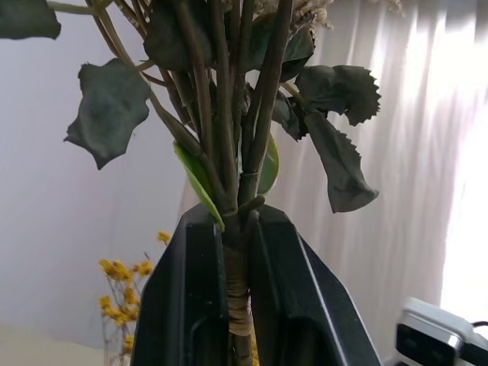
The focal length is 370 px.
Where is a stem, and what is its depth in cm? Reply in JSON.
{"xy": [183, 10], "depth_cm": 8.1}
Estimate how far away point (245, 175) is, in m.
0.093
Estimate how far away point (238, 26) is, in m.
0.088
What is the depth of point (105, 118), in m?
0.084
